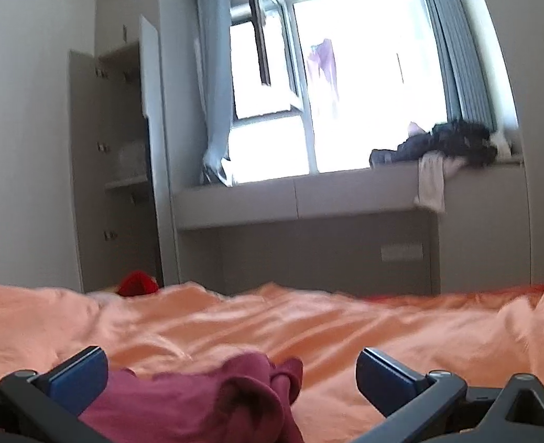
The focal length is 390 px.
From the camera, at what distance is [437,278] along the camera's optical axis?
70.34 inches

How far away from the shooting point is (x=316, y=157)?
255.3 centimetres

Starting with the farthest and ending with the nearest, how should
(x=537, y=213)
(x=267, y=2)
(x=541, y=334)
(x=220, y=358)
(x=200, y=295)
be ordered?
(x=267, y=2) > (x=537, y=213) > (x=200, y=295) > (x=220, y=358) > (x=541, y=334)

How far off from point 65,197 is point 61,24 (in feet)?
3.689

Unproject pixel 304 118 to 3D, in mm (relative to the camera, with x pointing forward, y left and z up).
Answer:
(2538, -225, 688)

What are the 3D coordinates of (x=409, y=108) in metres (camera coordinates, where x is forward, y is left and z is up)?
(2.524, -0.962, 0.794)

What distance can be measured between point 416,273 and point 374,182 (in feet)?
2.433

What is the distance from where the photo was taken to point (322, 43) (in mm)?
2760

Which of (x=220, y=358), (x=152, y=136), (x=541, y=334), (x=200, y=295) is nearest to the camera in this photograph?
(x=541, y=334)

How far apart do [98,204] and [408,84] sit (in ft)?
7.307

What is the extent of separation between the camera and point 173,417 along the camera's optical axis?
9.49 inches

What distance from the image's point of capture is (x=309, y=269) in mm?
2393

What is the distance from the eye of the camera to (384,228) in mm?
2260

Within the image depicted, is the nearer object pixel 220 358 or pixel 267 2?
pixel 220 358

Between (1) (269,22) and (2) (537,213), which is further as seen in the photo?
(1) (269,22)

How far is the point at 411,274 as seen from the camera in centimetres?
220.9

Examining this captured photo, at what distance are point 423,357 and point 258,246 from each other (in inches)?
82.34

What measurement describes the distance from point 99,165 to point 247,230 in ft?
3.372

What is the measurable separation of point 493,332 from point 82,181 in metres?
2.240

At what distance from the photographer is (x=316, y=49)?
2784mm

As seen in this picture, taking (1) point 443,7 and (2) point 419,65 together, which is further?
(2) point 419,65

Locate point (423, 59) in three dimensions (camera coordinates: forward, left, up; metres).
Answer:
(2.475, -1.098, 1.171)

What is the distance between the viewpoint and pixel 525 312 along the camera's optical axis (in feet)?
1.393
